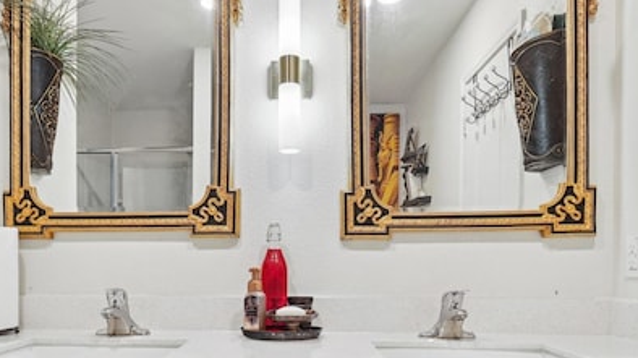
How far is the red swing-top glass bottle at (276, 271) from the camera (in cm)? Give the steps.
Edges: (273, 222), (273, 321)
True size ~ 29.1 cm
Size in the image = 321 - 222 = 99 px
Focal length ~ 500 px
Depth = focal length * true size / size in the image = 500 * 29.1 / 99 = 147.0 cm
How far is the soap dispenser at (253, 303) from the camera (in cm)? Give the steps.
Edges: (256, 266), (253, 331)
True size ~ 18.6 cm
Size in the image = sqrt((256 - 253)**2 + (331 - 266)**2) = 65 px
Depth = focal length * true size / size in the image = 500 * 18.6 / 65 = 143.1 cm
